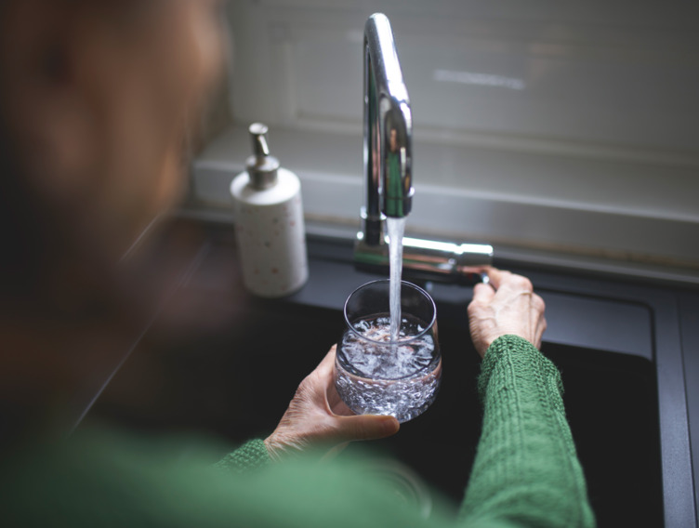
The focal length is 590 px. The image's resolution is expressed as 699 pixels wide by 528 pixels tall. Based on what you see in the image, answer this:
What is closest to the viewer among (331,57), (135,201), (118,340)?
(135,201)

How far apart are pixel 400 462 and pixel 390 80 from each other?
1.87 ft

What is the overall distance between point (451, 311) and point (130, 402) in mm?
475

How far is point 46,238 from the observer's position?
13.9 inches

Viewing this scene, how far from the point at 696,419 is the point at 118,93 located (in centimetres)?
75

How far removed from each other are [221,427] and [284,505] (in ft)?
1.47

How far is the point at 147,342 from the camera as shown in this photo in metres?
0.87

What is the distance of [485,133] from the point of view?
1052mm

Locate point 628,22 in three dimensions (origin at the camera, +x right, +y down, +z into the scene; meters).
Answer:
(0.41, -0.36, 0.88)

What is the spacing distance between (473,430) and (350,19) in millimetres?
675

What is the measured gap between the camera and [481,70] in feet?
3.20

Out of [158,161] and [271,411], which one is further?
[271,411]

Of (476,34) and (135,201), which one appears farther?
(476,34)

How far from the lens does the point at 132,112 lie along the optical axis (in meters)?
0.38

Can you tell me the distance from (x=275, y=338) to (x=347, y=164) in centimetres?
34

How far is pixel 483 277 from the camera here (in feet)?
2.89

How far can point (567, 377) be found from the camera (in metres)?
0.84

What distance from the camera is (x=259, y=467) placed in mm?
630

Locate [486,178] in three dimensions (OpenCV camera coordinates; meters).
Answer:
(0.23, -0.15, 1.00)

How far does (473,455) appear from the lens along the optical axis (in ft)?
2.72

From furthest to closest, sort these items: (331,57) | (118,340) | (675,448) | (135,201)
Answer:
(331,57) > (118,340) > (675,448) > (135,201)

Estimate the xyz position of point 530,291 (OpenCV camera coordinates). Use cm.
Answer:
(25, 4, 83)

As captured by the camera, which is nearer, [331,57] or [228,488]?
[228,488]
